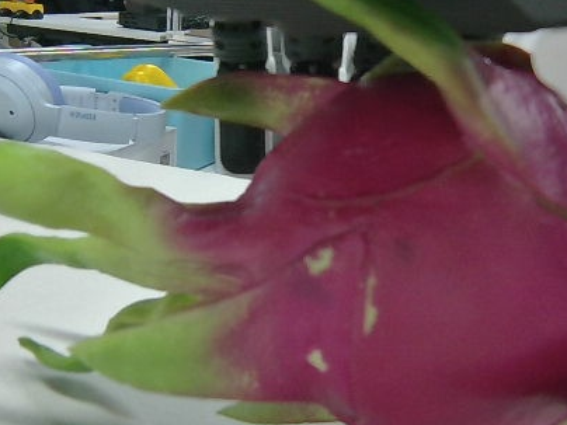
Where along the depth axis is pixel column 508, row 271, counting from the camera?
0.114 m from the camera.
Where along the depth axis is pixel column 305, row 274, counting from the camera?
0.124 m from the camera.
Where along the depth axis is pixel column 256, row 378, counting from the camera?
0.133 m from the camera.
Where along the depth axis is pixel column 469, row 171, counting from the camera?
0.115 m from the camera.
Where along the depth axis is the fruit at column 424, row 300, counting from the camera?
0.116 m from the camera.
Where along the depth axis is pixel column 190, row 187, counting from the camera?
0.447 m from the camera.
